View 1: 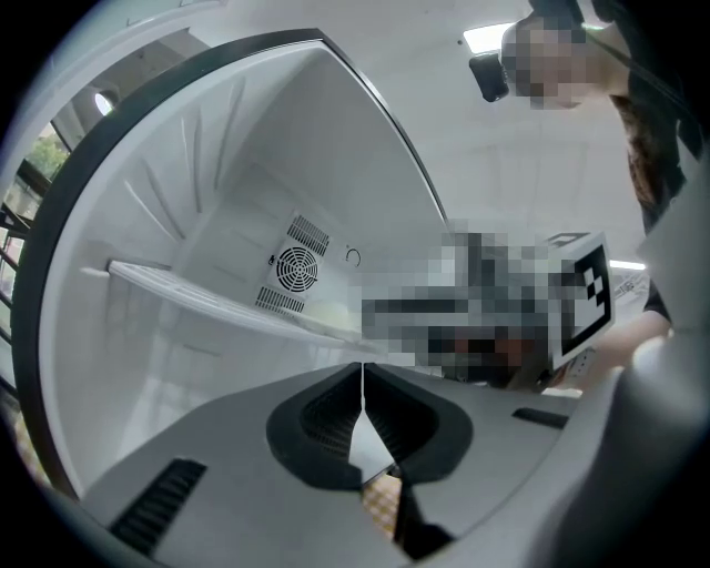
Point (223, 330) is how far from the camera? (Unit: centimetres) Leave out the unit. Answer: 20.9
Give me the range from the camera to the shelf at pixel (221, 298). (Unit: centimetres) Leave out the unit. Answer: 20.6
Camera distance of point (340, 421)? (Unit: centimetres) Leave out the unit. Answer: 7.8
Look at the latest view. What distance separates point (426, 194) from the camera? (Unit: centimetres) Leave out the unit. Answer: 22.7
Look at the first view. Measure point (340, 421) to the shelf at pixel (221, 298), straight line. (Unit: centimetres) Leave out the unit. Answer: 23.5
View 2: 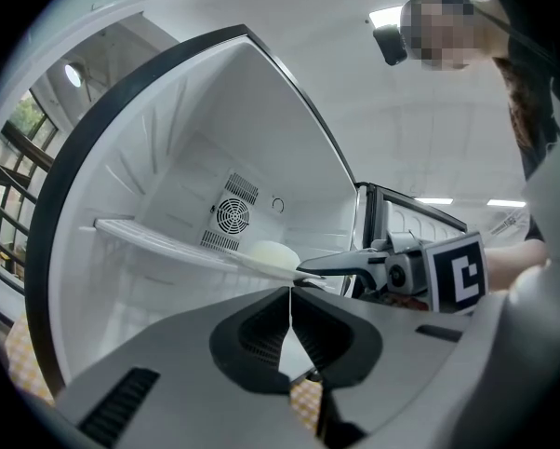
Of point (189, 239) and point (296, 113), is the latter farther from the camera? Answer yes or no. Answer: No
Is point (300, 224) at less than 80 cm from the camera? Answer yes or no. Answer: Yes
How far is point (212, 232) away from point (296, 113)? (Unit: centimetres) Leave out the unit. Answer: 27.1
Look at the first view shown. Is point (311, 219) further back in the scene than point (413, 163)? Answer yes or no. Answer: Yes
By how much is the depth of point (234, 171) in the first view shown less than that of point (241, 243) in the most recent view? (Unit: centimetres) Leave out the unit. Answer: 14.5
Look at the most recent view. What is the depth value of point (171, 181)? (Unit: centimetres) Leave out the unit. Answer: 22.4
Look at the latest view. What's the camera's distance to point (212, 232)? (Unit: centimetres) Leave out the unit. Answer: 28.4
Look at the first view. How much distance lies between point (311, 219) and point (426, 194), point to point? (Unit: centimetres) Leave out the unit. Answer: 21.3
